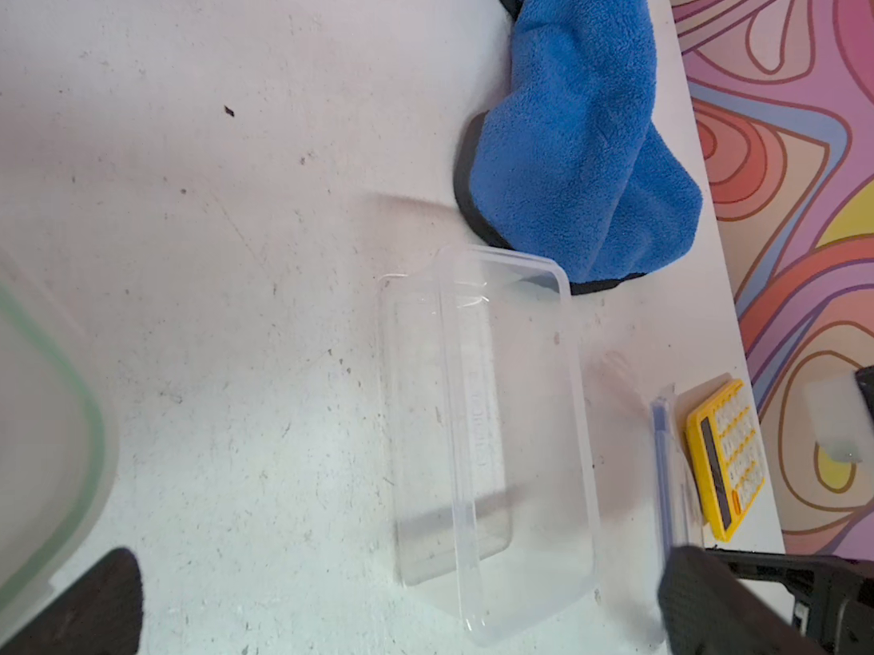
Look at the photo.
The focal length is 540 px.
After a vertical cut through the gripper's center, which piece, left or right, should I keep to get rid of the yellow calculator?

left

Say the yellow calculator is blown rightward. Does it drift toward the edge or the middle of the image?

the edge

